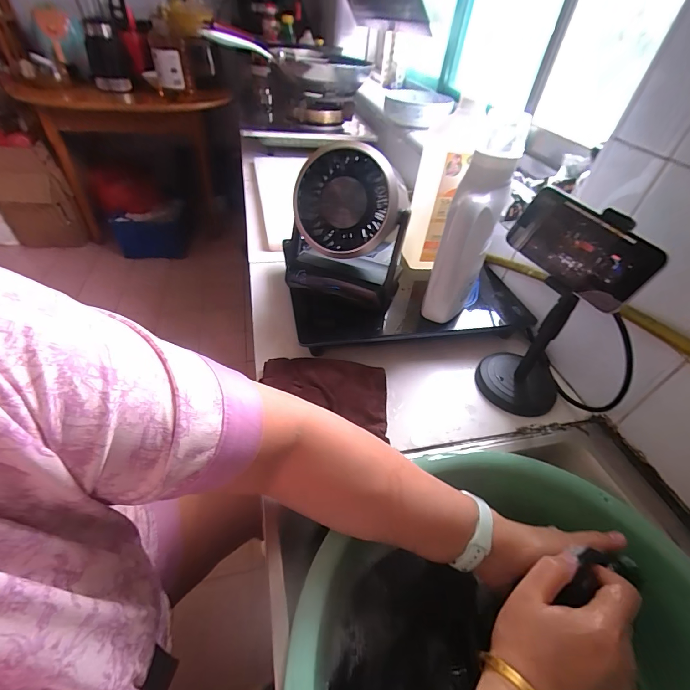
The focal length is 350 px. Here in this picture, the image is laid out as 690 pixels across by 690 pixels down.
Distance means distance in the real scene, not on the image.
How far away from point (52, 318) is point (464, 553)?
1.178ft

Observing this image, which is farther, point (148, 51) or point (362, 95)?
point (148, 51)

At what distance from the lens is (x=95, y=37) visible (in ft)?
6.177

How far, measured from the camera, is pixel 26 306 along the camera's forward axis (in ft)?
0.564

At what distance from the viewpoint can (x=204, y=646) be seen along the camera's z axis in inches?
33.82

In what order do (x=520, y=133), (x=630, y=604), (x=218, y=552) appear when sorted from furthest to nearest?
1. (x=218, y=552)
2. (x=520, y=133)
3. (x=630, y=604)

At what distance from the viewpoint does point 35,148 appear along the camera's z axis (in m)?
1.870

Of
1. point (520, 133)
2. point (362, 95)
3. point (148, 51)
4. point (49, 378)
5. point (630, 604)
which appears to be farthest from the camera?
point (148, 51)

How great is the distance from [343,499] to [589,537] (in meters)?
0.243

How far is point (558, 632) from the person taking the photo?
25.3 centimetres

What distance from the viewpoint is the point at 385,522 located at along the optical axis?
30.4 centimetres

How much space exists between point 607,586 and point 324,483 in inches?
9.23

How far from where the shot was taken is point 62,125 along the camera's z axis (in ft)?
6.195

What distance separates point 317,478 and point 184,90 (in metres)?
2.312

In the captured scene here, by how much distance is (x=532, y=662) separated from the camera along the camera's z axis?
0.820 ft

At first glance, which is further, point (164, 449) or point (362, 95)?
point (362, 95)

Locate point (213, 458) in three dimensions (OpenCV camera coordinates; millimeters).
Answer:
(-88, 76, 237)

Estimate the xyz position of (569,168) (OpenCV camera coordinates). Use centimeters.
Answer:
(40.9, -32.0, 64.1)

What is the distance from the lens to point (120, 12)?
1.881 m

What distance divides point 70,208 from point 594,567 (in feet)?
8.938

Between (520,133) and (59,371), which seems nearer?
(59,371)

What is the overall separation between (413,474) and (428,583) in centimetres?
13.2

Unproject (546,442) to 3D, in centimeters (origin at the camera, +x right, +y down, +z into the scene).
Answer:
(25.1, 12.1, 44.0)
